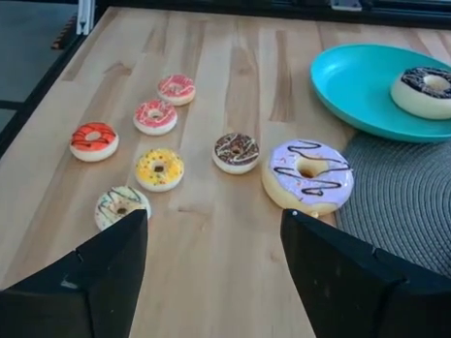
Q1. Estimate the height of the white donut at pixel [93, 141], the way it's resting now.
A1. The white donut at pixel [93, 141] stands 2.0 cm high.

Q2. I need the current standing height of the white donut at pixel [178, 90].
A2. In this pose, the height of the white donut at pixel [178, 90] is 1.7 cm.

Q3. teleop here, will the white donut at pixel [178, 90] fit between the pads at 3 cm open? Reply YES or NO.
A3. NO

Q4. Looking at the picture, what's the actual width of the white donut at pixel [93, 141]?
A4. A grasp on the white donut at pixel [93, 141] requires a jaw opening of about 4.7 cm.

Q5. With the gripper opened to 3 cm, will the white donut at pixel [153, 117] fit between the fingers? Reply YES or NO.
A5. NO

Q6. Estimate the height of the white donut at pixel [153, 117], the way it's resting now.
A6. In this pose, the height of the white donut at pixel [153, 117] is 1.7 cm.

